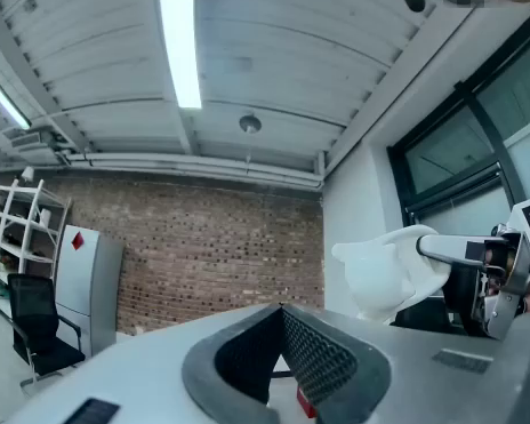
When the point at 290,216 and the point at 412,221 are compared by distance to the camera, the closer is the point at 412,221.
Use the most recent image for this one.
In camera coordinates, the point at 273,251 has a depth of 2.07 metres.
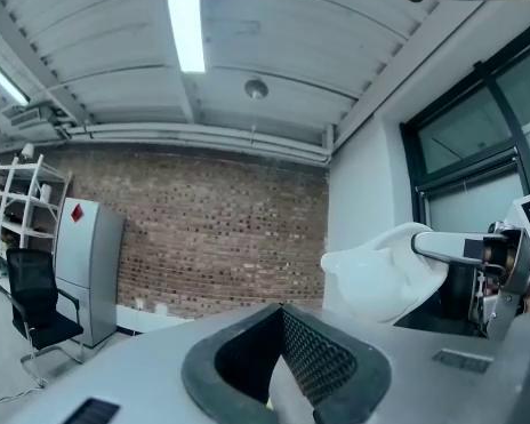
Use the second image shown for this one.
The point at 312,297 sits 1.93 metres from the camera.
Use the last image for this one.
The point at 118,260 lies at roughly 1.69 metres from the camera.
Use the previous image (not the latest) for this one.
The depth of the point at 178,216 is 2.03 metres.
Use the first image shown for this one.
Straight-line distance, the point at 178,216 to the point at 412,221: 2.48 metres.
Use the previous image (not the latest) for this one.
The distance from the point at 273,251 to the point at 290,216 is 0.53 metres.
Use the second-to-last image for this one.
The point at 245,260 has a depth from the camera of 1.99 metres.
